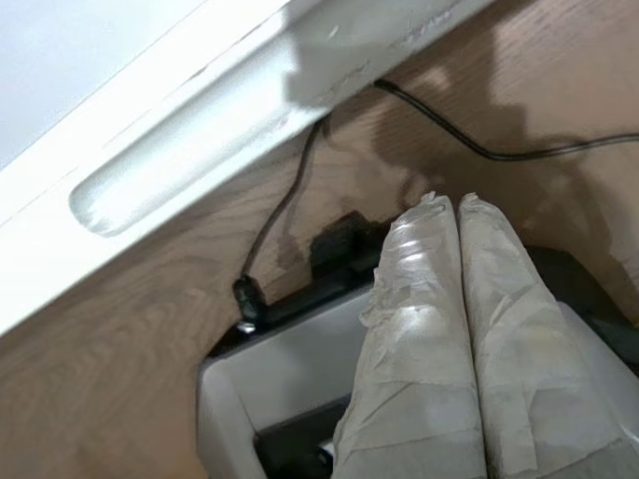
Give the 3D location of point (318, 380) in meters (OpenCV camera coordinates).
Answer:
(0.001, 0.137, 0.587)

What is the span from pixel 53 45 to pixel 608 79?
1.873 feet

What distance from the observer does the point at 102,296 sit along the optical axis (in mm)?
944

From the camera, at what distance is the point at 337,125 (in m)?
0.751

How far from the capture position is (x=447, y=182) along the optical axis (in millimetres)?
746

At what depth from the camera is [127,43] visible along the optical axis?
329 millimetres

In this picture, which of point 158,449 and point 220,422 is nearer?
point 220,422

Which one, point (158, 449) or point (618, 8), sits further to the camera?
point (158, 449)

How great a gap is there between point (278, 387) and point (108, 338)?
18.51 inches

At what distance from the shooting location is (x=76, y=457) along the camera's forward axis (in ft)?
3.657

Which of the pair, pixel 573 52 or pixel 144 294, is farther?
pixel 144 294

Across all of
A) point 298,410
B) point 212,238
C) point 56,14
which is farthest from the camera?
point 212,238

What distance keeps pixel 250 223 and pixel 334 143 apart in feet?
0.540

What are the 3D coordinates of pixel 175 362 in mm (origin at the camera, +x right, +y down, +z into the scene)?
(-218, 192, 969)

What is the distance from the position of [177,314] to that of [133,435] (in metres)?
0.276

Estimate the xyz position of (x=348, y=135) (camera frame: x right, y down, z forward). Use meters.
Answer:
(0.038, -0.128, 0.750)

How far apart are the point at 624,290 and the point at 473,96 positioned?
12.88 inches

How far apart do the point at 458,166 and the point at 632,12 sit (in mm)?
257

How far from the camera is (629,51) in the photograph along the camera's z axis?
639mm

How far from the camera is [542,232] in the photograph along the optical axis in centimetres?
74.3

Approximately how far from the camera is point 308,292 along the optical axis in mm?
598

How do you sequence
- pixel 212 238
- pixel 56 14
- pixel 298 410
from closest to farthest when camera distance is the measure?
pixel 56 14 → pixel 298 410 → pixel 212 238

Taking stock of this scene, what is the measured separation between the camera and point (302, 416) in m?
0.609
